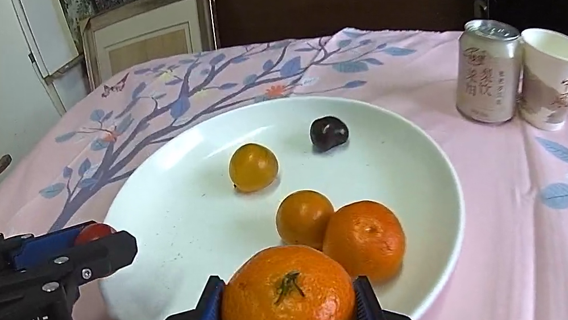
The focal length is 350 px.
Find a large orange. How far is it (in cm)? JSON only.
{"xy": [289, 300], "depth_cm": 9.6}
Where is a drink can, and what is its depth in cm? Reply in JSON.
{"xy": [488, 45], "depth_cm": 25.2}
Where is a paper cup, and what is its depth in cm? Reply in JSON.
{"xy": [554, 58], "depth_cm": 21.9}
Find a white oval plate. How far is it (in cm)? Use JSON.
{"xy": [194, 230], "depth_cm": 26.3}
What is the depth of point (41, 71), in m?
1.10
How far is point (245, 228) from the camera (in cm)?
25.6
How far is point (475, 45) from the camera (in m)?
0.26
